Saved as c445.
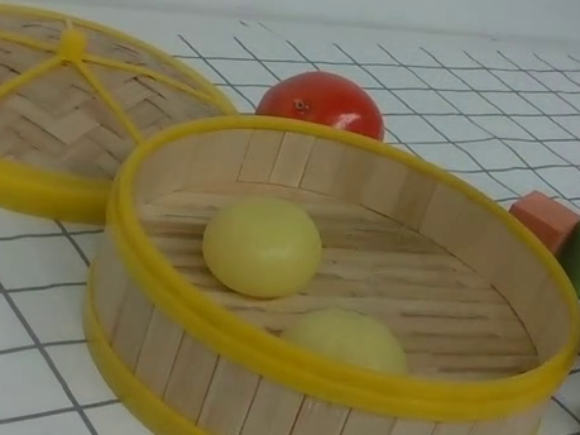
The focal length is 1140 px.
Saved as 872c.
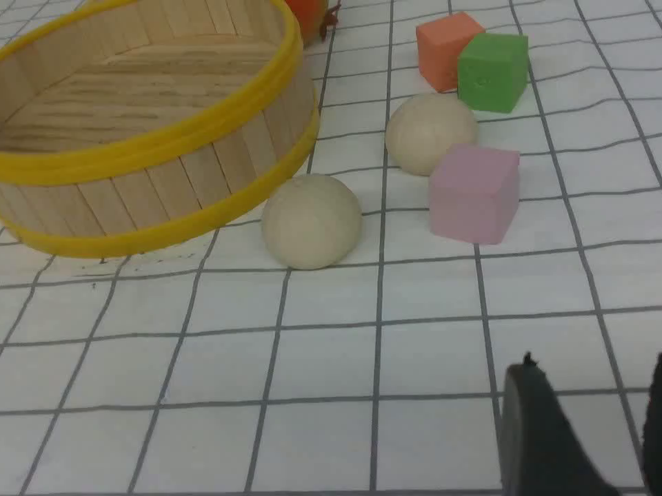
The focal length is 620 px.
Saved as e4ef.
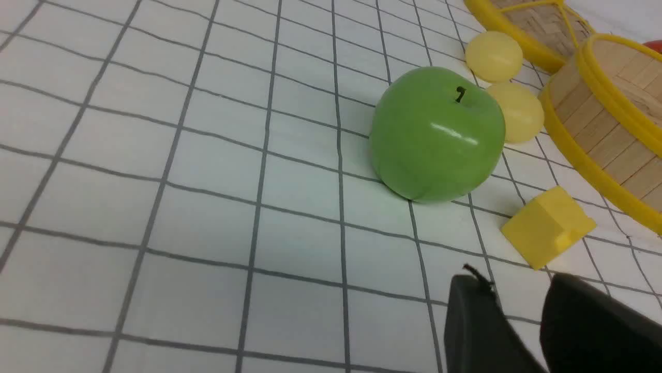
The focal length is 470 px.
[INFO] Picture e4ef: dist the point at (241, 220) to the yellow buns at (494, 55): 30.2 cm
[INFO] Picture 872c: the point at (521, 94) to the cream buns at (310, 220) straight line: 18.9 cm
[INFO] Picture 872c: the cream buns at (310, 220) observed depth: 31.3 cm
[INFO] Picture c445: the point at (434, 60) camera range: 97.1 cm
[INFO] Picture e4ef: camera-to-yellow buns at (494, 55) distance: 42.7 cm
